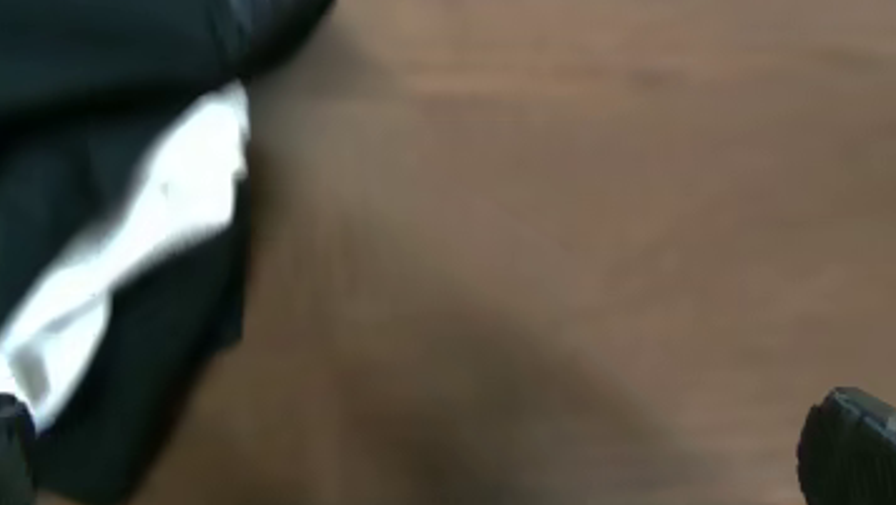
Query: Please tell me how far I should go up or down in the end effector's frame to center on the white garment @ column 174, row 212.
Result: down by 3.5cm
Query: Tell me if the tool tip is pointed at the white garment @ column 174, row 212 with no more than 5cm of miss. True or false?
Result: false
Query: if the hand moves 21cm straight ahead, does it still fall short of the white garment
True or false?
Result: false
